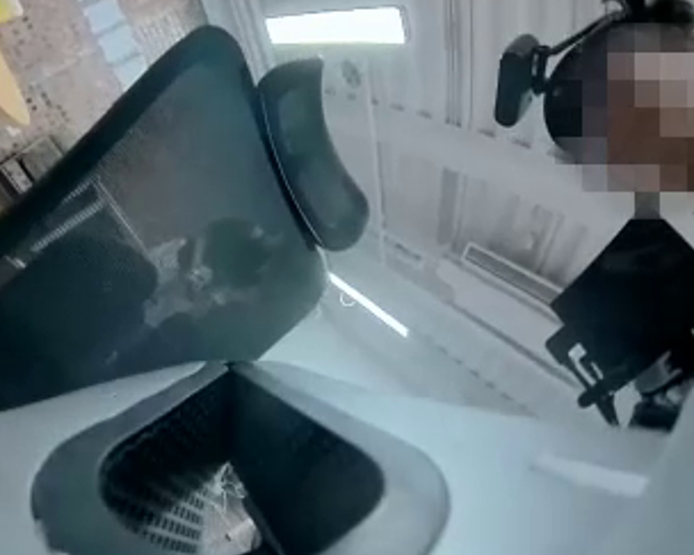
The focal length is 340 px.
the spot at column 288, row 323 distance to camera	633 millimeters
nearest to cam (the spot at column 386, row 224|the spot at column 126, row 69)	the spot at column 126, row 69
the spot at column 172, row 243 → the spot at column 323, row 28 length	1869 millimeters
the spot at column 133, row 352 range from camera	377 millimeters
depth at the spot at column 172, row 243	381 millimeters
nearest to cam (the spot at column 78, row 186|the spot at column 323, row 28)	the spot at column 78, row 186
